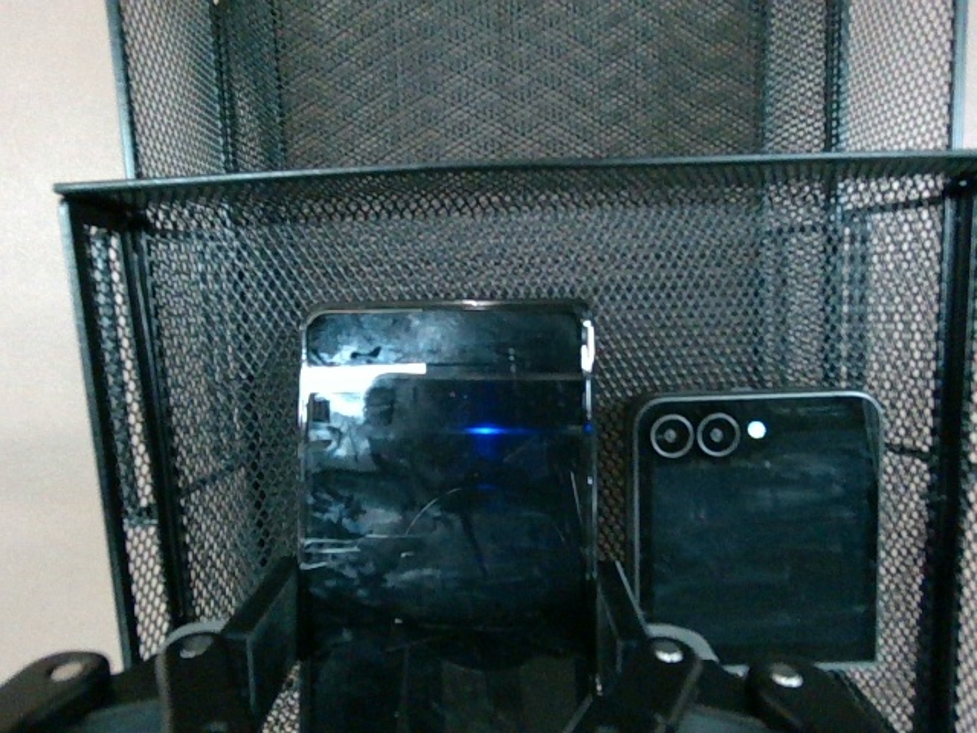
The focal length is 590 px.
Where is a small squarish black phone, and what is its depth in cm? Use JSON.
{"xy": [757, 527], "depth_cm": 16.7}
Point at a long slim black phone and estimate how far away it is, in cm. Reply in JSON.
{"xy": [448, 489], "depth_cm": 14.8}
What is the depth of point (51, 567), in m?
0.308
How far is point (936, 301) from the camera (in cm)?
18.0
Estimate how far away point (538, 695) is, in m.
0.144
